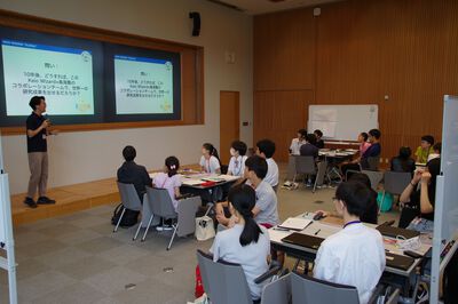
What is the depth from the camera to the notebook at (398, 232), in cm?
318.4
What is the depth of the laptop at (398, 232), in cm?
318.4
